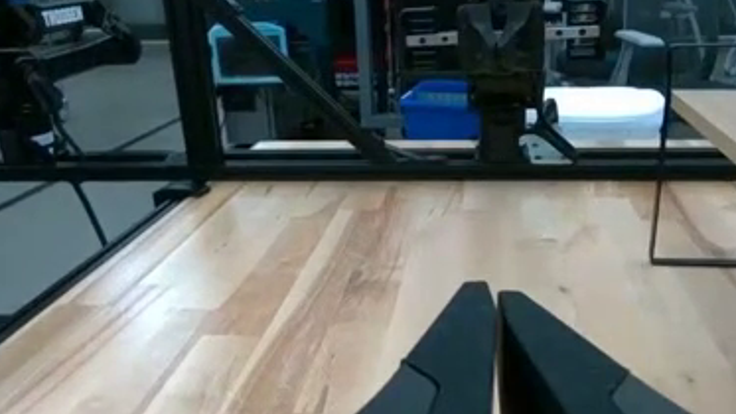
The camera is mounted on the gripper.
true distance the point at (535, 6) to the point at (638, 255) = 23.4 cm.
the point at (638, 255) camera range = 54.0 cm.
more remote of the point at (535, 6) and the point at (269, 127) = The point at (269, 127).
